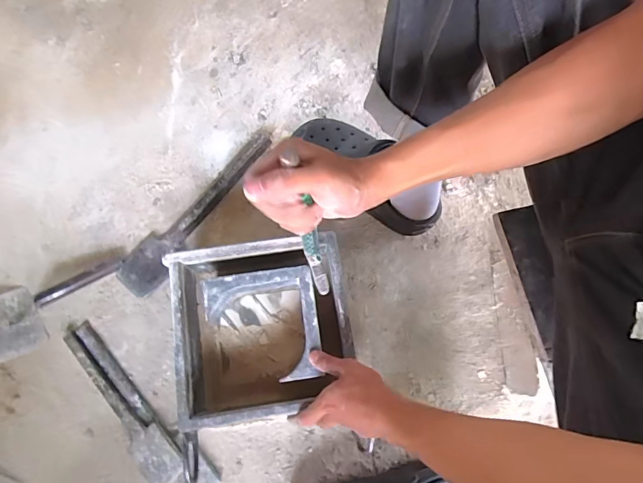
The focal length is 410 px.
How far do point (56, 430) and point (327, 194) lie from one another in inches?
24.06

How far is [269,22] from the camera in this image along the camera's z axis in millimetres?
810

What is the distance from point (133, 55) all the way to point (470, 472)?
33.25 inches

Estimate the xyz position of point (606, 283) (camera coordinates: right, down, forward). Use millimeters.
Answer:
(236, 35, 344)

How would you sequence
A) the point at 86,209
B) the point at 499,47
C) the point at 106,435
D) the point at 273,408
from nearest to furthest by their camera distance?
the point at 499,47 < the point at 273,408 < the point at 106,435 < the point at 86,209

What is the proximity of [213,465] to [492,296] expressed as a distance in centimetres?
50.0

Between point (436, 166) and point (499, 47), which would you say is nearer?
point (436, 166)

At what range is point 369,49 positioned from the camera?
0.80 meters

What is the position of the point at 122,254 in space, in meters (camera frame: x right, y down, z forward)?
(-0.336, 0.022, 0.697)

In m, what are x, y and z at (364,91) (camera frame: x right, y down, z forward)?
(0.081, -0.282, 0.780)

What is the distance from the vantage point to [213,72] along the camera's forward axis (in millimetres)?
776

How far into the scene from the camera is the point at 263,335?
617mm

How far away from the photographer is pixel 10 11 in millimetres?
815

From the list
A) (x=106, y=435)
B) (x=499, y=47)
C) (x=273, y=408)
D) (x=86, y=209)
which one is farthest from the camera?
(x=86, y=209)

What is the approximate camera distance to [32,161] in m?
0.73

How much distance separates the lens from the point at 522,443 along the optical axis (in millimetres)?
287

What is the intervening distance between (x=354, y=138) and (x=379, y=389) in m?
0.40

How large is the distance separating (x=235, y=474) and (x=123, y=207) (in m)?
0.47

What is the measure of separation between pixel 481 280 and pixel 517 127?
1.251ft

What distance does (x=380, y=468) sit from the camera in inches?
24.29

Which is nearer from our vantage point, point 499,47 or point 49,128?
point 499,47

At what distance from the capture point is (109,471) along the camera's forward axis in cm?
62.9
